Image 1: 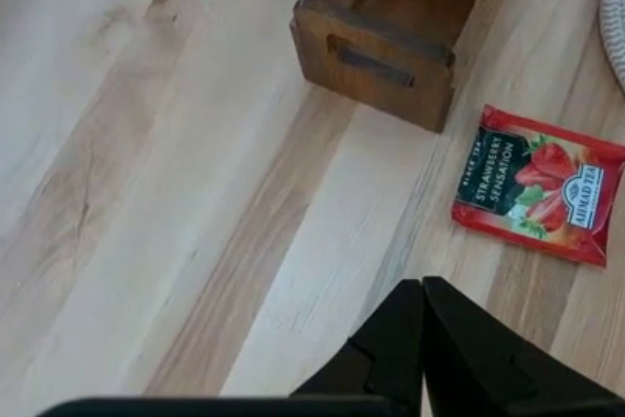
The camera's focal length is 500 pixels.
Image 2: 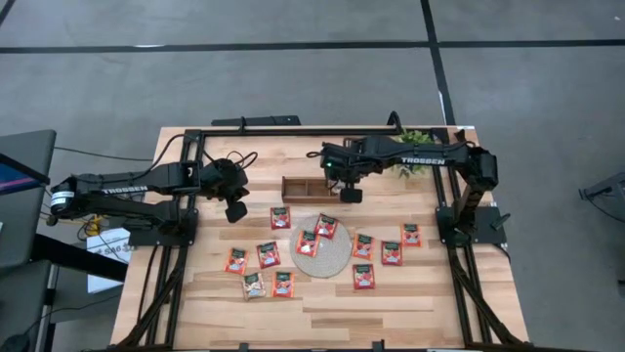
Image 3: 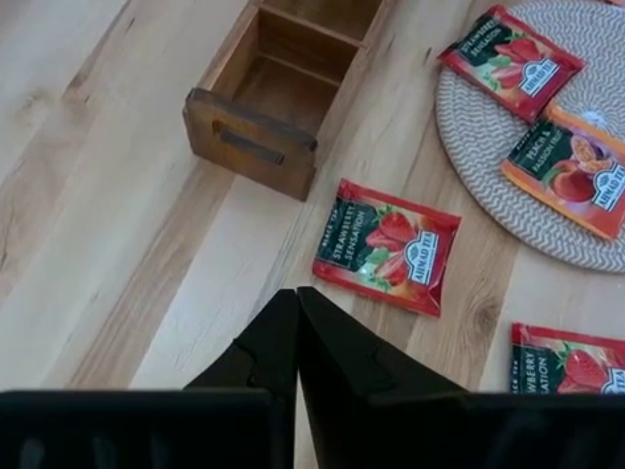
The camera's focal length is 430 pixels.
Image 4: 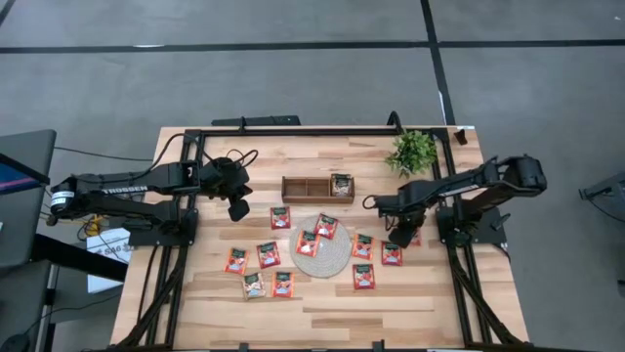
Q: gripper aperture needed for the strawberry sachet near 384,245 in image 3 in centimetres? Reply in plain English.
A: Looks like 7.3 cm.
